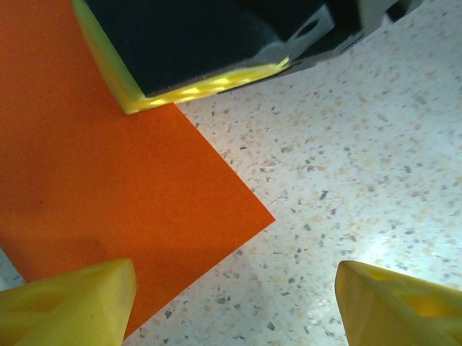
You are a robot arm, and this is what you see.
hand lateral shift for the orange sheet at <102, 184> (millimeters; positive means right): -57
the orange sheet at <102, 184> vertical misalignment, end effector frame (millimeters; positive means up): +14
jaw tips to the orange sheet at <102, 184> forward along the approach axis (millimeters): 35
